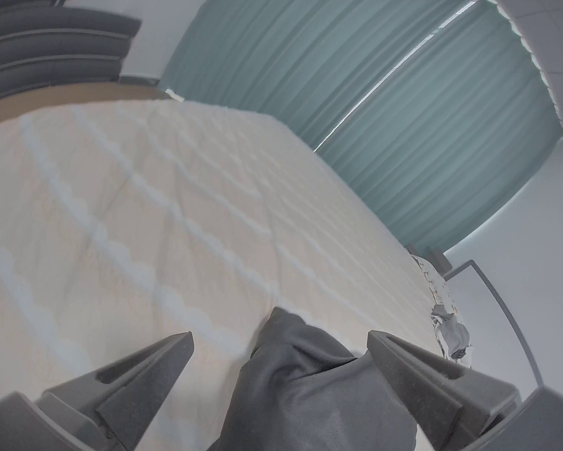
[request] From where this photo was taken, how far away is the spot at pixel (x=390, y=303)? (in cm)
[reply] 42.3 centimeters.
[request] At what distance from the camera does the spot at pixel (x=194, y=157) appear? (in cm)
[reply] 26.7 centimeters.
[request] Length of the straight line joining the spot at pixel (x=194, y=157) and the spot at pixel (x=289, y=160)? (in cm)
[reply] 40.8 centimeters.
[request] which one closer to camera, the spot at pixel (x=289, y=160) or the spot at pixel (x=452, y=233)?
[reply] The spot at pixel (x=289, y=160).
[request] For the spot at pixel (x=341, y=337) and the spot at pixel (x=199, y=91), which is farther from the camera?
[reply] The spot at pixel (x=199, y=91).
[request] please estimate depth for the spot at pixel (x=234, y=238)
(in cm)
[reply] 21.6 centimeters.
[request] The spot at pixel (x=234, y=238) to the spot at pixel (x=341, y=337), how far? (in cm)
[reply] 19.3 centimeters.
[request] Say how far the spot at pixel (x=390, y=303) is from the spot at pixel (x=452, y=233). (in cm)
[reply] 185.2 centimeters.
